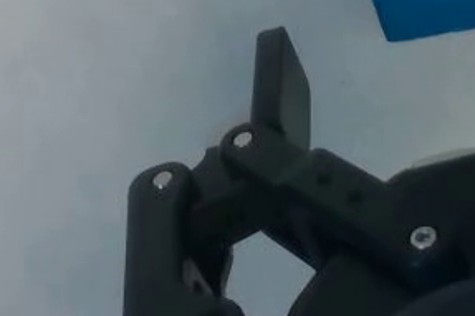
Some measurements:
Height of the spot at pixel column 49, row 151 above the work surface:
0.000m
